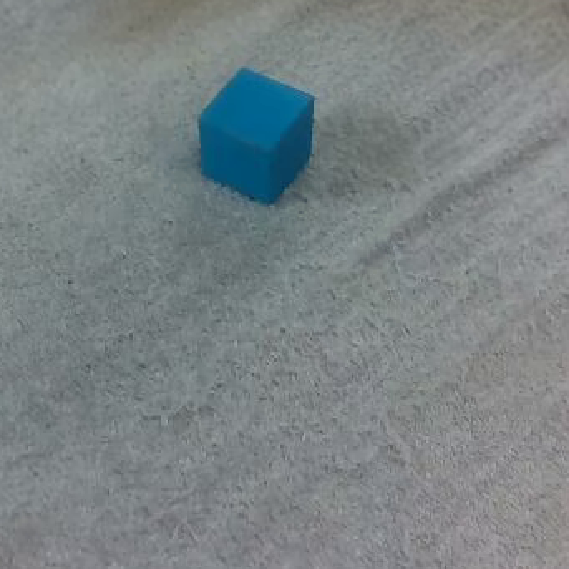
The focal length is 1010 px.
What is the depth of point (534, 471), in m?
0.40
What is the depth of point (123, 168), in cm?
49.0
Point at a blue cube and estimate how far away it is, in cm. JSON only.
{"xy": [256, 128], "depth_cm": 45.0}
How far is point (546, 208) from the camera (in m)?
0.48
